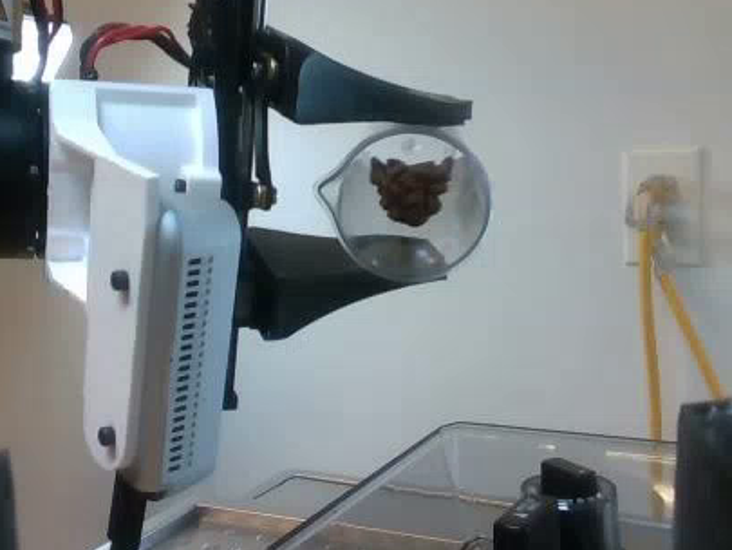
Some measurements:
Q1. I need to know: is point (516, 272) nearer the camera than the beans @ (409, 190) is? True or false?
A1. False

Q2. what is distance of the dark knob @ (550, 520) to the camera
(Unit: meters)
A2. ~0.374 m

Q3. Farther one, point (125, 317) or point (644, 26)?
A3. Point (644, 26)

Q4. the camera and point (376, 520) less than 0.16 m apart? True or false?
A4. False

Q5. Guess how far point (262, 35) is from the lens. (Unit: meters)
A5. ~0.357 m

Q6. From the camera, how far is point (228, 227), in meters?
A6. ~0.293 m

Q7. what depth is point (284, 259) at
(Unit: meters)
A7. ~0.383 m

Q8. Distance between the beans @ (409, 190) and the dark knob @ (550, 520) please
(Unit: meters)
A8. ~0.122 m

